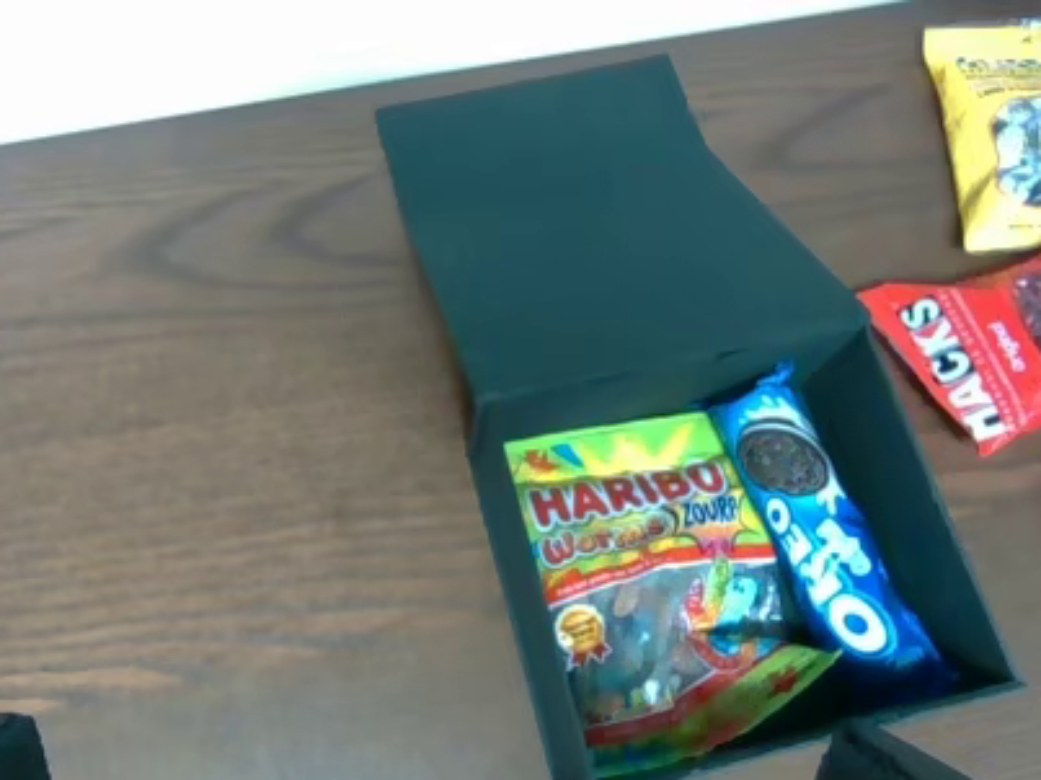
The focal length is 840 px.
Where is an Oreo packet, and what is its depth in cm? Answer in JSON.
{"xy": [864, 623], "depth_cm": 40.3}
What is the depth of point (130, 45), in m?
0.496
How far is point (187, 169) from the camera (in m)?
0.528
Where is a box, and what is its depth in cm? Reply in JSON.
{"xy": [628, 285], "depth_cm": 44.0}
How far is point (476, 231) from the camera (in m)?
0.484
